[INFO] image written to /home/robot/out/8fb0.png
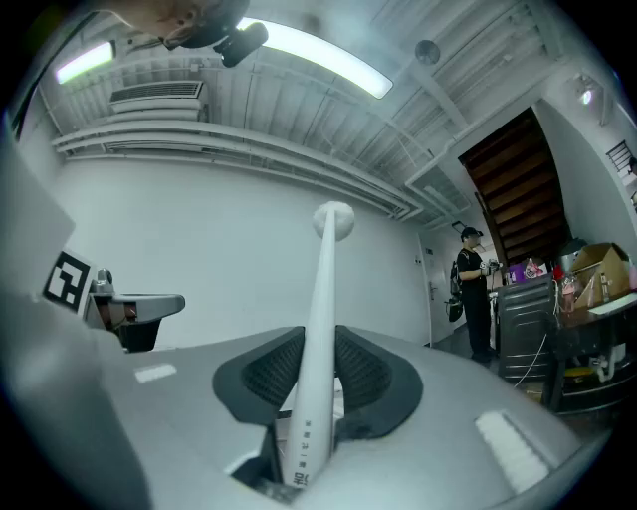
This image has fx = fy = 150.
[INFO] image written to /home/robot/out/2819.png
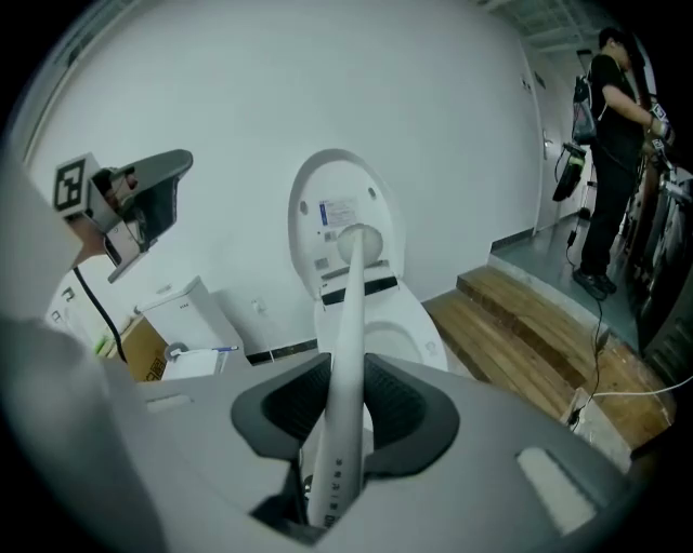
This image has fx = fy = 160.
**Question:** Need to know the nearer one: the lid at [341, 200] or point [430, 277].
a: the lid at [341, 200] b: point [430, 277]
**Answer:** a: the lid at [341, 200]

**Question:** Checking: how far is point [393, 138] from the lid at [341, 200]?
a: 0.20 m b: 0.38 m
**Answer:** b: 0.38 m

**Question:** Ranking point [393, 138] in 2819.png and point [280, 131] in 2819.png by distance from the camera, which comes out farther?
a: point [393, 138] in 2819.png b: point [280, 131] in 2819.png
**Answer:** a: point [393, 138] in 2819.png

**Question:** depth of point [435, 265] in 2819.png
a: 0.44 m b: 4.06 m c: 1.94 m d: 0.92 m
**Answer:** d: 0.92 m

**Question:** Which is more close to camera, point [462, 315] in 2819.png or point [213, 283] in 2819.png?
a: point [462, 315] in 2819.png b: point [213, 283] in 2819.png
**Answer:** b: point [213, 283] in 2819.png

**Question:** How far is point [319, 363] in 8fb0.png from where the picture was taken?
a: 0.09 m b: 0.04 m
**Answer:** a: 0.09 m

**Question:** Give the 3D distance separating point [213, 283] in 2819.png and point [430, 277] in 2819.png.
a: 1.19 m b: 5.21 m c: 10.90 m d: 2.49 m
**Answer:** a: 1.19 m

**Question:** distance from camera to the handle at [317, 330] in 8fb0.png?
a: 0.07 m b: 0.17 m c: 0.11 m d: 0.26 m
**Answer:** c: 0.11 m

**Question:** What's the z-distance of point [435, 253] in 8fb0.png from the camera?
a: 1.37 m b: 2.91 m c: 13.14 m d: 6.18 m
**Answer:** b: 2.91 m

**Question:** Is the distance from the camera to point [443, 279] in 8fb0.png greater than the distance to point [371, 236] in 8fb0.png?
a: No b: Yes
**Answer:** b: Yes

